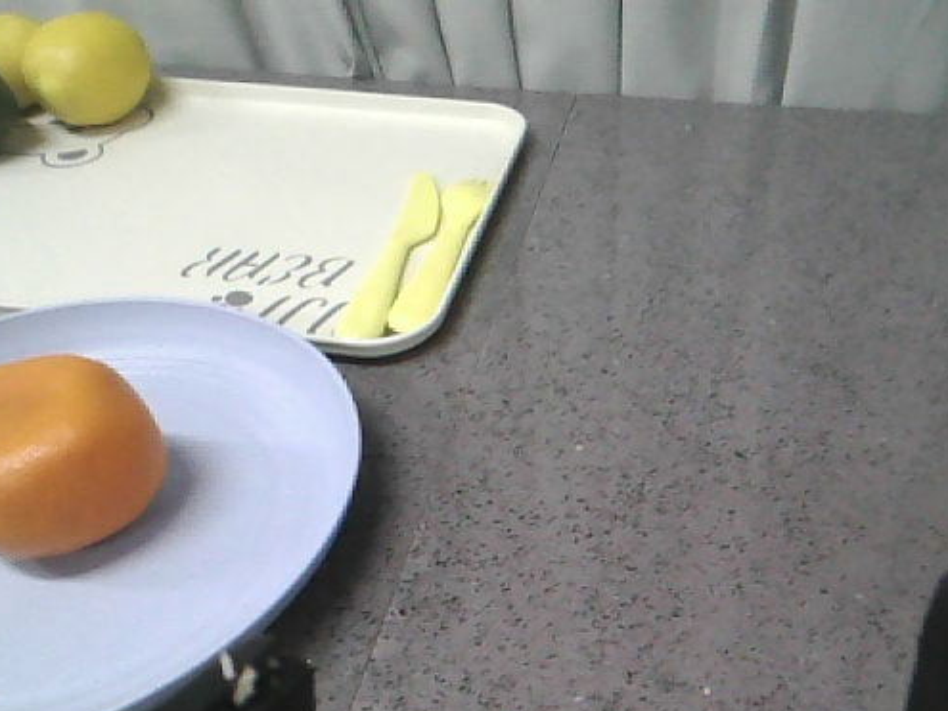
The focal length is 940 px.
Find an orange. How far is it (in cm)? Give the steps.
Position in the image: (69, 439)
Edge pixels: (73, 355), (73, 549)
Apparent size = 549 - 355 = 194 px
Physical size ≈ 6.9 cm
Depth = focal length · physical size / apparent size = 940 · 6.9 / 194 = 33.4 cm
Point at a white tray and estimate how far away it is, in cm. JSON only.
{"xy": [244, 196], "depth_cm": 54.8}
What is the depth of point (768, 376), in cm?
43.5
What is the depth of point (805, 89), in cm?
64.5
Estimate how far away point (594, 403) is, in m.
0.42
